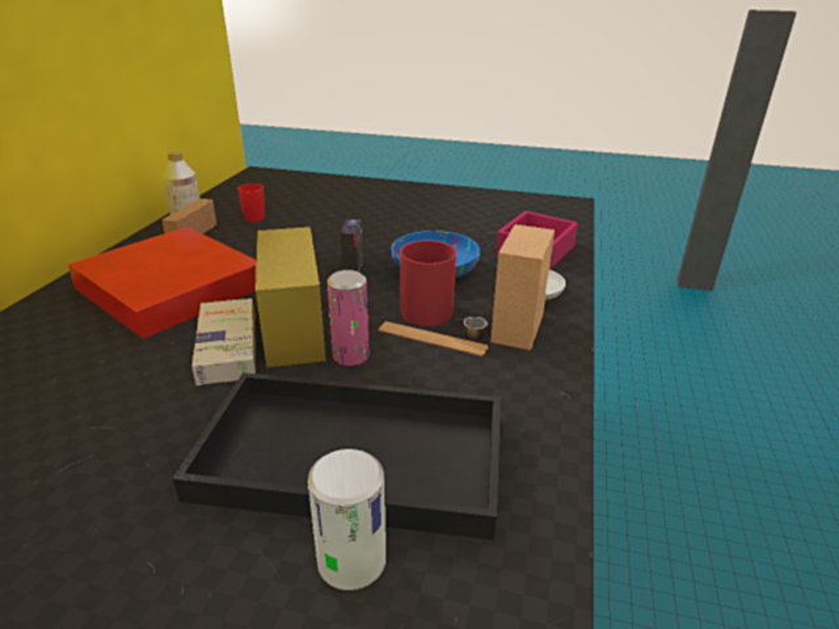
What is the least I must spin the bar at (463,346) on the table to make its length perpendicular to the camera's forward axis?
roughly 23 deg
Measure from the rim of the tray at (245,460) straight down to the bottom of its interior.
roughly 0.027m
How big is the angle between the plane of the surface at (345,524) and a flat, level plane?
roughly 90 deg
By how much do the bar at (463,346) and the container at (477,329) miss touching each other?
roughly 0.009m
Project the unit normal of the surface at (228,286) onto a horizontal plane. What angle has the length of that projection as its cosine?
roughly 0 deg
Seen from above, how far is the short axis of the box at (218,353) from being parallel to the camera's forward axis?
roughly 76 deg
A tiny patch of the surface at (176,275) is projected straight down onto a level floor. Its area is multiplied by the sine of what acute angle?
roughly 90 deg
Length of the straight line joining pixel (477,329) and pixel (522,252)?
roughly 0.144m
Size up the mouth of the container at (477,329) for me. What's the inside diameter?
roughly 0.033m
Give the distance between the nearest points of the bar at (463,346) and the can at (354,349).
roughly 0.056m
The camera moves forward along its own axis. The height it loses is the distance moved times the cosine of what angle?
roughly 59 deg
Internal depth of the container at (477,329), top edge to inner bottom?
roughly 0.017m
